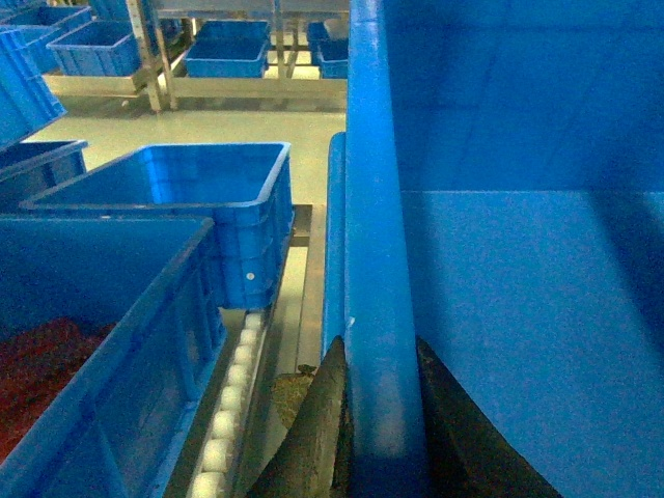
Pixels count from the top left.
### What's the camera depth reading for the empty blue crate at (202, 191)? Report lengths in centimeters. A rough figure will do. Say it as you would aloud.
Ninety-two centimetres

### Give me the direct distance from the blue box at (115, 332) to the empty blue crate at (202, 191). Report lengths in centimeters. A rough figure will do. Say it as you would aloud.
Sixty-eight centimetres

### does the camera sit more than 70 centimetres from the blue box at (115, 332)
No

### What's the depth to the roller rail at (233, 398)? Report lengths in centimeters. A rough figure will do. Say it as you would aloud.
Forty-six centimetres

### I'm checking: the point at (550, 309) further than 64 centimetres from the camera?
No

